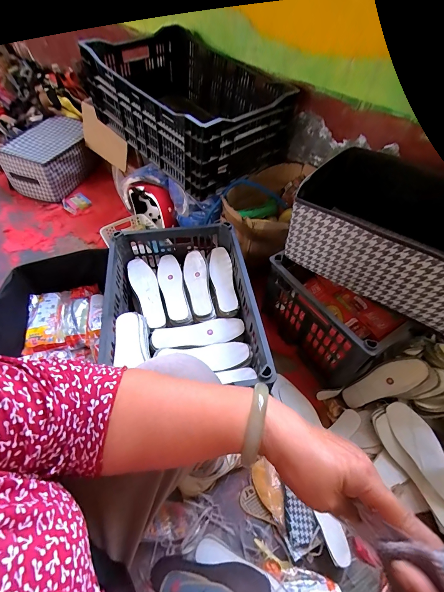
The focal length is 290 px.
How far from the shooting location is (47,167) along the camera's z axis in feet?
4.245

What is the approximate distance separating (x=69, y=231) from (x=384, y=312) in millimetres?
1256

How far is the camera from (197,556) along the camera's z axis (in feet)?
1.987

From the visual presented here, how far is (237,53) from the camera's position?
1.011 metres

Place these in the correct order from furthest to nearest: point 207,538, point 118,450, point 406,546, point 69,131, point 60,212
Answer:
point 69,131 > point 60,212 > point 207,538 > point 118,450 > point 406,546

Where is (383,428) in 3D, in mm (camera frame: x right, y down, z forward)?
(379, 312, 683)

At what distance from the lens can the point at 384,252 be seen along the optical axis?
57.1 cm

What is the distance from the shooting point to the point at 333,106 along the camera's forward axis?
87.6 cm

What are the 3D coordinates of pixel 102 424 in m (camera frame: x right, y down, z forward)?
(-0.109, 0.118, 0.266)

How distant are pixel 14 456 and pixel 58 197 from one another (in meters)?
1.565

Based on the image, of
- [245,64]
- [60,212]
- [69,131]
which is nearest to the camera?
[245,64]

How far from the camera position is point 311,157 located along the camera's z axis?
3.365 feet

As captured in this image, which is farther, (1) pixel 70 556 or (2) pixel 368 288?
(2) pixel 368 288

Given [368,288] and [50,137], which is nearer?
[368,288]

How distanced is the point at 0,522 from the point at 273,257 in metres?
0.672

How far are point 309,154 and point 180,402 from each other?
1.022 meters

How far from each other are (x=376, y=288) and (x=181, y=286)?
0.511 m

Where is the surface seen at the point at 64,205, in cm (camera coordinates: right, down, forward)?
(-76.0, -43.6, 139.9)

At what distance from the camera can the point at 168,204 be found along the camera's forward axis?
1132 millimetres

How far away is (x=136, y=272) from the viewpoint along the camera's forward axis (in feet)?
2.780

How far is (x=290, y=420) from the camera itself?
0.258m

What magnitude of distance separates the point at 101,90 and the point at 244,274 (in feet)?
2.798

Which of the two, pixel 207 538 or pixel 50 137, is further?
pixel 50 137
